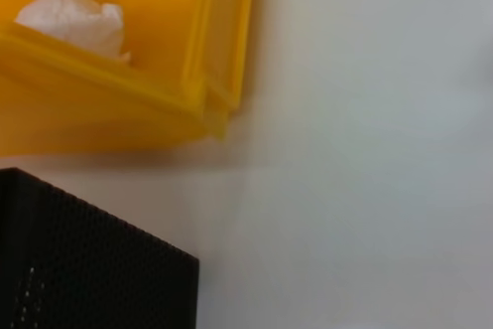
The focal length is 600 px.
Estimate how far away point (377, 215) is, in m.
0.228
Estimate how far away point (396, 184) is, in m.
0.230
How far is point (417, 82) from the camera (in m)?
0.244
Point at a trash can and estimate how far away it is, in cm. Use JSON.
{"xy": [211, 13], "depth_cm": 23.0}
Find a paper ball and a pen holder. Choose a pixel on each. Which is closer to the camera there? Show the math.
Paper ball: pixel (74, 24), depth ≈ 28.3 cm
Pen holder: pixel (45, 260), depth ≈ 16.2 cm
Comparison: 16.2 < 28.3
Closer to the camera: pen holder
